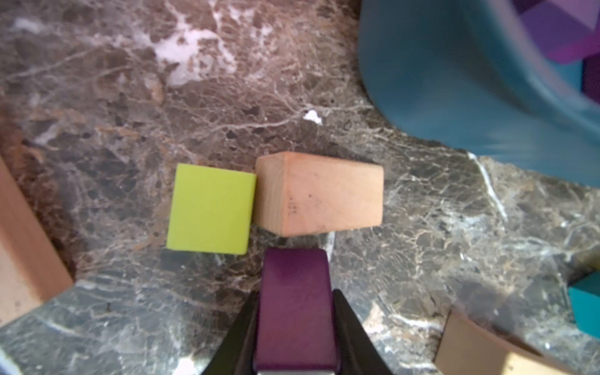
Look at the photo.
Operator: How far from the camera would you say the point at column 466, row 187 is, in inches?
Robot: The depth is 4.7 in.
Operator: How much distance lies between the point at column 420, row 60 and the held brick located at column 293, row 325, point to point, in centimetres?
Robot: My estimate is 9.0 cm.
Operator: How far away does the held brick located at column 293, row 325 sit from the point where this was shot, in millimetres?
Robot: Around 71 mm.
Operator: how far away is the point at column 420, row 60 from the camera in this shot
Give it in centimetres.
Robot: Approximately 6.5 cm.
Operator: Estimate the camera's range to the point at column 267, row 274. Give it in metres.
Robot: It's about 0.083 m away.
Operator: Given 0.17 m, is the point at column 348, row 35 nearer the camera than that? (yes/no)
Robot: yes
